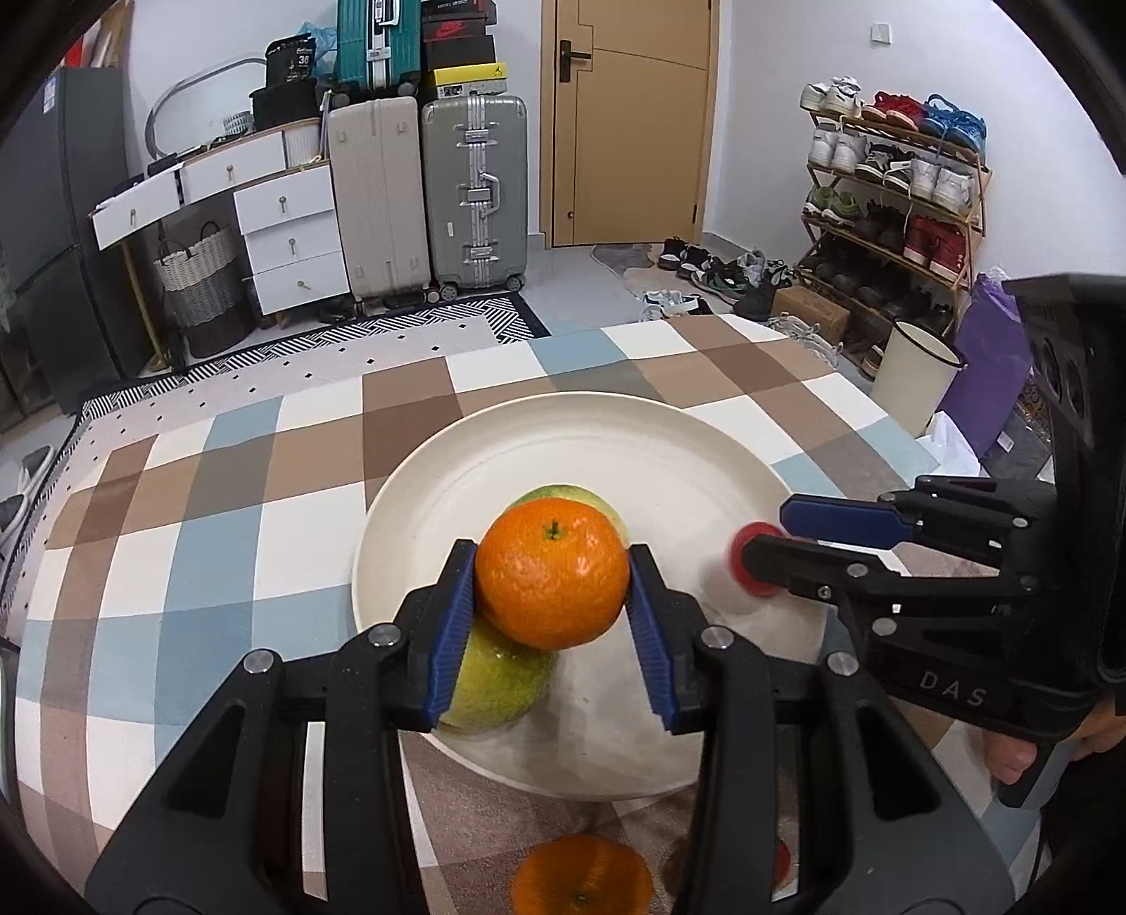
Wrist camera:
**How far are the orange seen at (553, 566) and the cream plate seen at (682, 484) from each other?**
0.138 m

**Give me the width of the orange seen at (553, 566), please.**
0.038 m

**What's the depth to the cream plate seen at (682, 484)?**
0.218 m

